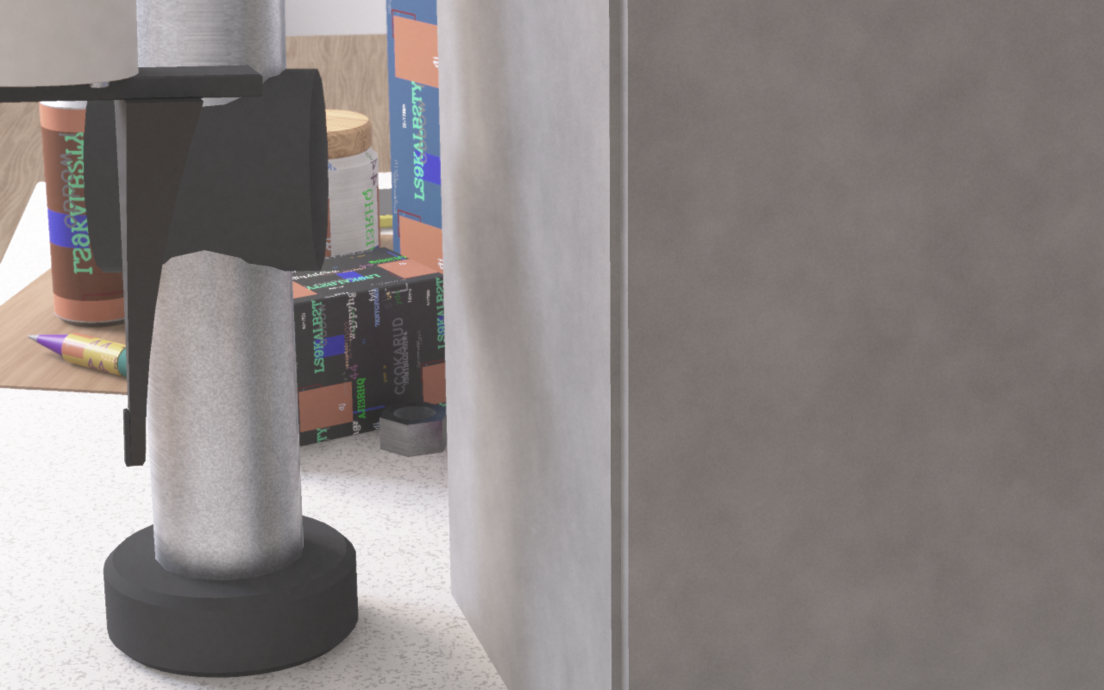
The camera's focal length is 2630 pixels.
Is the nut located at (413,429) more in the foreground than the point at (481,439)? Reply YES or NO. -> NO
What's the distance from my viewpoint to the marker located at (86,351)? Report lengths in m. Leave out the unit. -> 1.43
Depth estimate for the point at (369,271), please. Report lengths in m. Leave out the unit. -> 1.35
